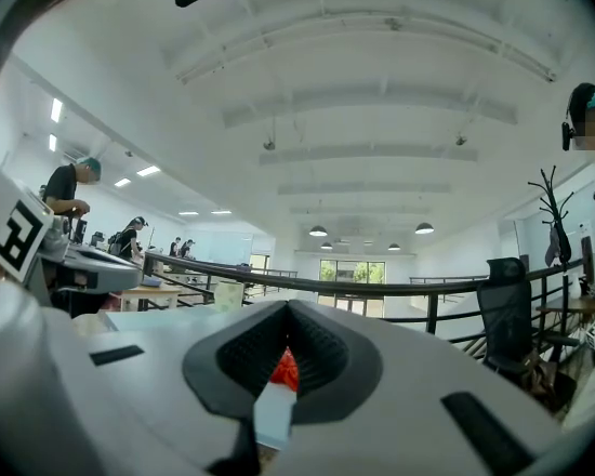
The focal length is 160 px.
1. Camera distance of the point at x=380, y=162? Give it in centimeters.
330 centimeters
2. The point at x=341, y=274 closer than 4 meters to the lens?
no
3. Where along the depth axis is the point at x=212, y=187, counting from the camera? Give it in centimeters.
260 centimeters
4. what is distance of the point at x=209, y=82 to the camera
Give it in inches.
62 inches
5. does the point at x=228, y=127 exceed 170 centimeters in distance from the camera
yes
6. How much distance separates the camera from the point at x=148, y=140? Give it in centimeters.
132 centimeters
